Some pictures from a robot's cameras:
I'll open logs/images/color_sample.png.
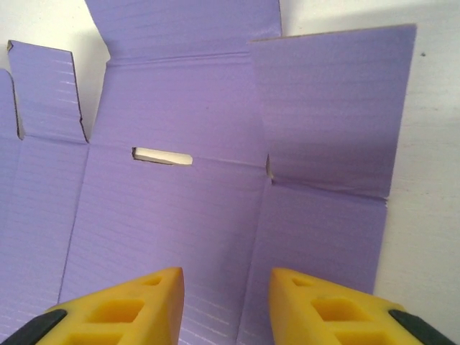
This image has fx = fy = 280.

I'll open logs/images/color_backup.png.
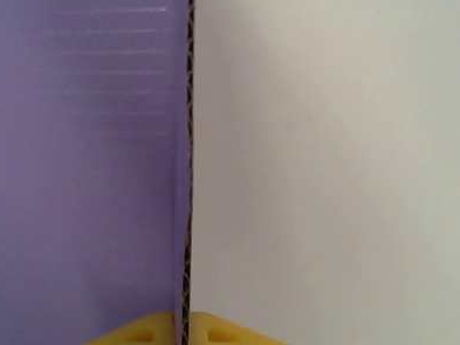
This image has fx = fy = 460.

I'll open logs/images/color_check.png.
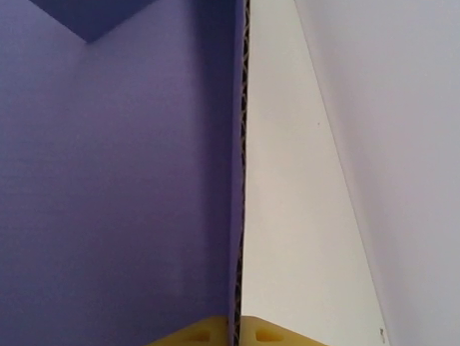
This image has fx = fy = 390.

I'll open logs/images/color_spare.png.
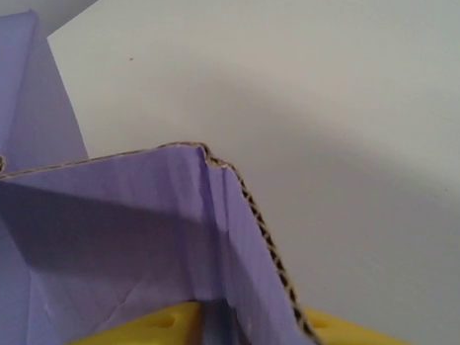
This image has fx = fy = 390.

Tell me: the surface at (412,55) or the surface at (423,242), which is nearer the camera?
The surface at (423,242).
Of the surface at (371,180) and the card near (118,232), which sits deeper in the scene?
The surface at (371,180).
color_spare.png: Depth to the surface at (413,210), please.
~9 inches.
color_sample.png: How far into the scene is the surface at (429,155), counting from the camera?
~3 inches.
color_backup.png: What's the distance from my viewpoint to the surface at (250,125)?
~8 inches.
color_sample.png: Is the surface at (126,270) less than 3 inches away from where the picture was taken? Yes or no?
No.
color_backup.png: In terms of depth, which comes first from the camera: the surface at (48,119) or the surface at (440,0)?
The surface at (48,119).
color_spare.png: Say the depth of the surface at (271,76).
~15 inches.
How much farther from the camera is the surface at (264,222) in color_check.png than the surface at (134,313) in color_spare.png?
8 inches.
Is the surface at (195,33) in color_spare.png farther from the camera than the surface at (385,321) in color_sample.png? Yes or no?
Yes.
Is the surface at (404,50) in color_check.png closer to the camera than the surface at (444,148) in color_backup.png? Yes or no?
No.
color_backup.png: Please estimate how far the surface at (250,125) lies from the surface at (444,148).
~5 inches.
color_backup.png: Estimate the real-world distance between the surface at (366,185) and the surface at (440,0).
~5 inches.
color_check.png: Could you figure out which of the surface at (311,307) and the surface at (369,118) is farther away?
The surface at (369,118).
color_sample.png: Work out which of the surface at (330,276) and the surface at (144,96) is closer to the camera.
The surface at (330,276).
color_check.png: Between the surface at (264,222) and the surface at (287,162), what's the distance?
~3 inches.
